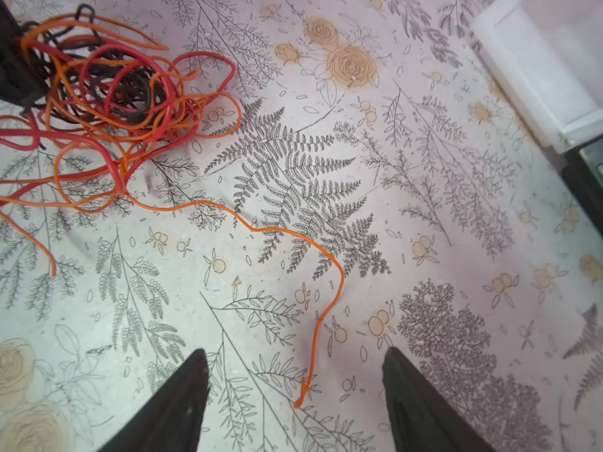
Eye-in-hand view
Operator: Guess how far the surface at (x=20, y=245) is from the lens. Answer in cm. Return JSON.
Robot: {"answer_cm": 15.3}
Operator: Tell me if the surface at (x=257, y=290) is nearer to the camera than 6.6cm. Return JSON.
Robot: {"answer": false}
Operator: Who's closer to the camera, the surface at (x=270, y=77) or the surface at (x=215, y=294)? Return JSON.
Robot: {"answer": "surface at (x=215, y=294)"}
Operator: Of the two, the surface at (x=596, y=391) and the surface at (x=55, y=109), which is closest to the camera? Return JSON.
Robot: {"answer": "surface at (x=55, y=109)"}
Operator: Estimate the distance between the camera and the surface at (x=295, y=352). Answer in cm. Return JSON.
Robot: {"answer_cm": 15.9}
